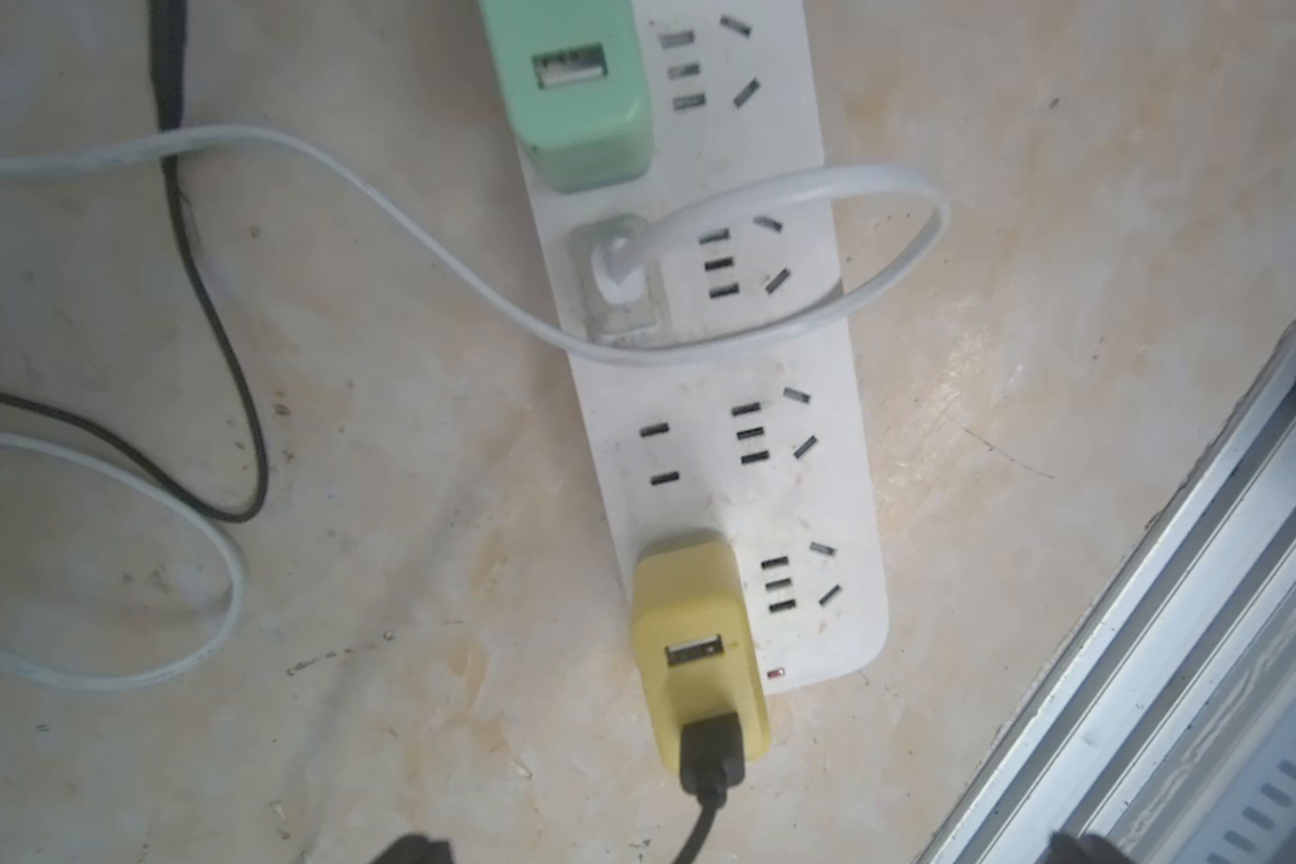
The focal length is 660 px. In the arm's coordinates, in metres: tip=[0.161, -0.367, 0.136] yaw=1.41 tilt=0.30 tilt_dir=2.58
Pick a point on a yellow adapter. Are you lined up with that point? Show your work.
Yellow adapter: at (698, 642)
Where the gripper would land: (685, 647)
Offset right in the picture: about 0.003 m
Offset up in the picture: about 0.001 m
Picture right, in the arm's axes = (cos(yaw), sin(yaw)) = (cos(1.41), sin(1.41)) = (0.160, 0.987)
Picture up, in the arm's axes = (-sin(yaw), cos(yaw)) = (-0.987, 0.160)
Move = offset right * picture right + offset up * picture up = 0.003 * (0.160, 0.987) + 0.001 * (-0.987, 0.160) = (-0.001, 0.003) m
Goal = tip + move = (0.161, -0.367) + (-0.001, 0.003) = (0.160, -0.364) m
Distance to move = sqrt((-0.001)^2 + 0.003^2) = 0.003 m
Lined up (within 0.02 m)? 0.003 < 0.02, so yes
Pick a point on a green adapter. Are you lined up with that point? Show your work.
Green adapter: at (573, 43)
Where the gripper would land: (685, 647)
Offset right in the picture: about -0.020 m
Offset up in the picture: about 0.112 m
Picture right, in the arm's axes = (cos(yaw), sin(yaw)) = (cos(1.41), sin(1.41)) = (0.160, 0.987)
Picture up, in the arm's axes = (-sin(yaw), cos(yaw)) = (-0.987, 0.160)
Move = offset right * picture right + offset up * picture up = -0.020 * (0.160, 0.987) + 0.112 * (-0.987, 0.160) = (-0.114, -0.002) m
Goal = tip + move = (0.161, -0.367) + (-0.114, -0.002) = (0.047, -0.369) m
Distance to move = sqrt((-0.114)^2 + (-0.002)^2) = 0.114 m
Lined up (within 0.02 m)? 0.114 >= 0.02, so no
